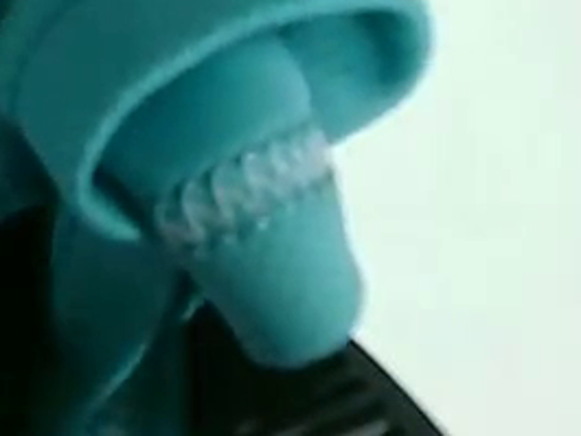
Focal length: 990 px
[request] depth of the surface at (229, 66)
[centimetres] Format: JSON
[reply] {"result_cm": 8.8}
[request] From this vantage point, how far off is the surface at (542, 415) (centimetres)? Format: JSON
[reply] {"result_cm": 29.0}
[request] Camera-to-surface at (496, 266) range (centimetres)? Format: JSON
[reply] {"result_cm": 27.2}
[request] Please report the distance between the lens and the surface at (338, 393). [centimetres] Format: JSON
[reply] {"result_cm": 10.1}
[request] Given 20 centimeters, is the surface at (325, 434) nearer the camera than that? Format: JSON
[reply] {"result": true}
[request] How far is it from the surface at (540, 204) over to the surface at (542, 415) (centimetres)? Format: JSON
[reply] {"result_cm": 5.9}
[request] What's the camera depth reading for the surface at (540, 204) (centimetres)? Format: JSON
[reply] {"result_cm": 27.5}
